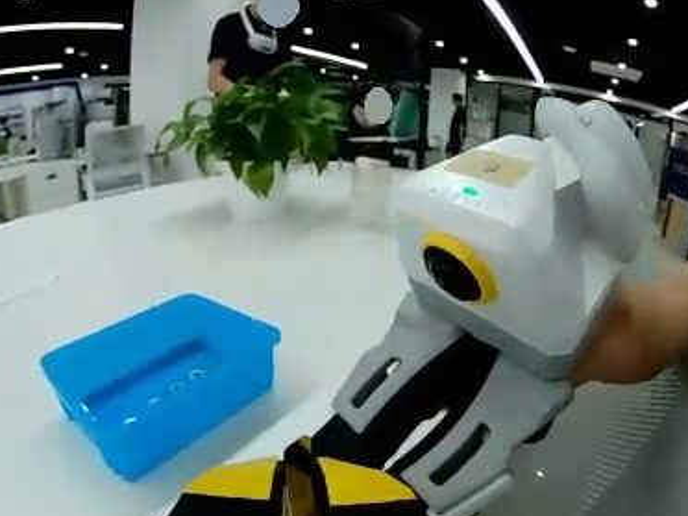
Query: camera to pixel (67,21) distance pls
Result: 319.6 cm from the camera.
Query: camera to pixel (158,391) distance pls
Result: 28.7 cm from the camera.
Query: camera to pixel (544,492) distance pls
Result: 21.3 cm from the camera.
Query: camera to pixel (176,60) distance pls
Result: 273.2 cm from the camera.
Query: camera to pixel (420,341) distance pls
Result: 15.5 cm from the camera.
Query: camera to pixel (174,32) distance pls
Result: 268.5 cm from the camera.
